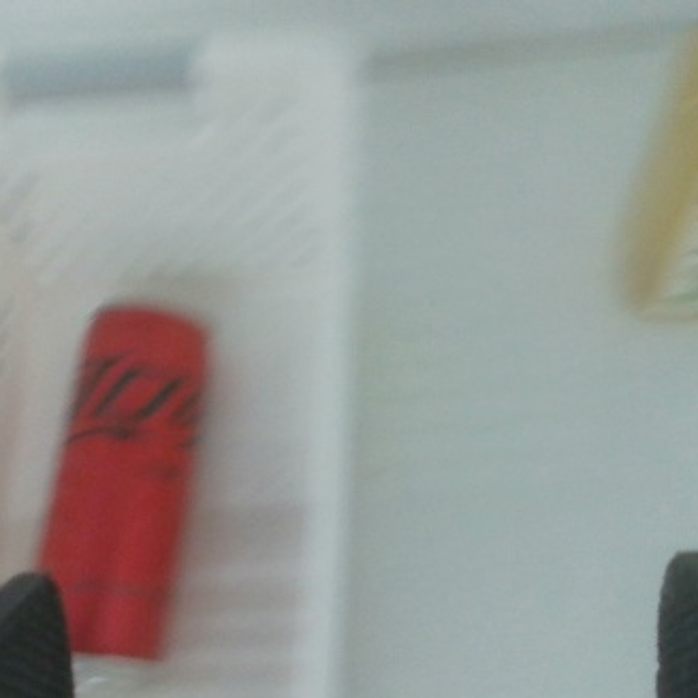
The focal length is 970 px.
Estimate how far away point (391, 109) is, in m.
0.474
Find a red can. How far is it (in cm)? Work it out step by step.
Location: (124, 483)
Opposite edges: (93, 654), (152, 307)
Size in pixels = sqrt((152 - 93)**2 + (654 - 307)**2) = 352 px
True size ~ 13.5 cm
Distance from the camera = focal length * true size / size in pixels = 970 * 13.5 / 352 = 37.2 cm
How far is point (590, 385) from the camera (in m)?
0.414
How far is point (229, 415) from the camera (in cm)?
41.9
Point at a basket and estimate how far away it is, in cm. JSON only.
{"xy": [58, 184], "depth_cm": 38.7}
